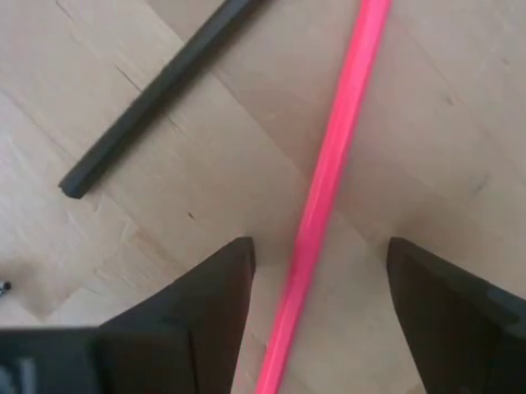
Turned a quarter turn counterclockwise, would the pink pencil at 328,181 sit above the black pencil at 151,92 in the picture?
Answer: yes
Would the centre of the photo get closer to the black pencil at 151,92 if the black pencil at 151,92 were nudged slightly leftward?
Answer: no
